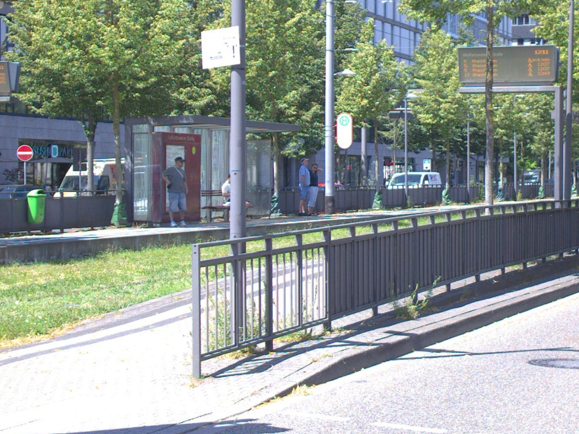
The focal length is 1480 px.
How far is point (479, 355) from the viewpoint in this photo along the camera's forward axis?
13.8 metres

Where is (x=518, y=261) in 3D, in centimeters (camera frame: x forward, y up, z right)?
(1959, -59, 305)

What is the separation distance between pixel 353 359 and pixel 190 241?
19.2 meters

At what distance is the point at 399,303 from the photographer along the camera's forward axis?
14.9m

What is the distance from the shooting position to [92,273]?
976 inches

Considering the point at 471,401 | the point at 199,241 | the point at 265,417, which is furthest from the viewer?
the point at 199,241

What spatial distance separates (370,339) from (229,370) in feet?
6.84

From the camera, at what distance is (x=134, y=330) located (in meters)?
15.5

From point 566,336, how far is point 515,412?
17.5 feet

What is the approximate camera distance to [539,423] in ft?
32.9

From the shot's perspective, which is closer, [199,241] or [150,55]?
[199,241]

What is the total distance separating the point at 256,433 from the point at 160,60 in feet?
85.7

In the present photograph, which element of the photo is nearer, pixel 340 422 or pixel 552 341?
pixel 340 422

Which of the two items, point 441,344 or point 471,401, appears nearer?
point 471,401

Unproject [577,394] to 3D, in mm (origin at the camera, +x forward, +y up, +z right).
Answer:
(11359, -1362, 2222)

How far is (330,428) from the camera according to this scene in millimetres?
9626

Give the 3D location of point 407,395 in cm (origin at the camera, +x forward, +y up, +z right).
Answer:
(1116, -134, 90)

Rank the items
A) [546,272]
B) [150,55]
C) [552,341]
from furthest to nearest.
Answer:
[150,55]
[546,272]
[552,341]

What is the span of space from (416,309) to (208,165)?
23.7m

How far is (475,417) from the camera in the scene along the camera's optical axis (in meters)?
10.2

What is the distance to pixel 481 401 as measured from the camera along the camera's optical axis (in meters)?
11.0

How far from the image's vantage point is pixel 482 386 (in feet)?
38.6

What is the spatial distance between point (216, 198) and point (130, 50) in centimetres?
500
